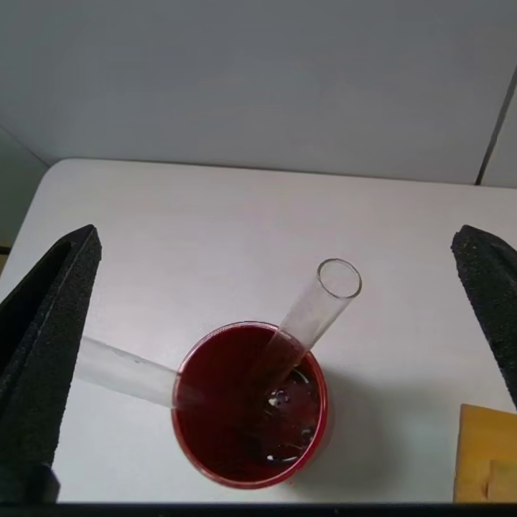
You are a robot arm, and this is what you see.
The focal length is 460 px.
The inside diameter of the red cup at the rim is 7.5 centimeters.
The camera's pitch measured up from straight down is 26°.
